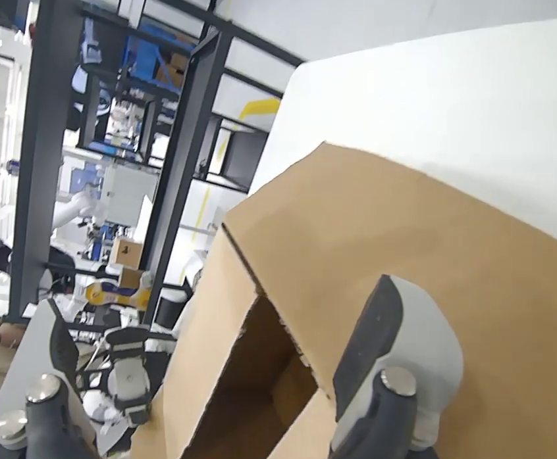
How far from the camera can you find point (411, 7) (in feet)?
4.294

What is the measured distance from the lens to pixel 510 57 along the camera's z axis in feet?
0.925

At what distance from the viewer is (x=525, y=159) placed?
0.255 meters

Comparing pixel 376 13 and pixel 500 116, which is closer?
pixel 500 116

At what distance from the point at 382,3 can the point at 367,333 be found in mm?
1714

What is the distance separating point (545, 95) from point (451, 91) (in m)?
0.082

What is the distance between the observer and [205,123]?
74.8 cm

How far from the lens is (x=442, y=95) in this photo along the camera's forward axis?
0.332m

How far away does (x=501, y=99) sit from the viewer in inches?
11.08

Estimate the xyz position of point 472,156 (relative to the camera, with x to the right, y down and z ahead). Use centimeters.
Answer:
(15.7, -5.6, 29.1)

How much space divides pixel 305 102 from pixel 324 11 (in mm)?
1626

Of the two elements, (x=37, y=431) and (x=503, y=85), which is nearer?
(x=37, y=431)

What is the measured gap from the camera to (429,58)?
35.4 cm

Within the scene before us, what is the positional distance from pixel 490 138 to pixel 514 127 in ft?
0.058

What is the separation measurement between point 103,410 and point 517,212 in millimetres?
579

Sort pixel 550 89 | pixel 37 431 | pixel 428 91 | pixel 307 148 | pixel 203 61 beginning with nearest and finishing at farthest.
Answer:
pixel 37 431 < pixel 550 89 < pixel 428 91 < pixel 307 148 < pixel 203 61

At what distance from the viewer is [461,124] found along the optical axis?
0.307 metres

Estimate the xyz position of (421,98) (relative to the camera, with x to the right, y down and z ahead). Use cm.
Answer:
(13.9, -12.5, 35.1)

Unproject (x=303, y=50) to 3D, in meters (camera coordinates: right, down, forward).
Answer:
(0.127, -1.008, 1.980)

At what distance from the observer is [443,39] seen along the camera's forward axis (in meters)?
0.343

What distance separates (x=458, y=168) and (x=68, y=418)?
12.68 inches

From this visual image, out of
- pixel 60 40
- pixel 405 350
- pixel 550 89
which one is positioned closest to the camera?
pixel 405 350

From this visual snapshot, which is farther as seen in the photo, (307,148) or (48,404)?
(307,148)
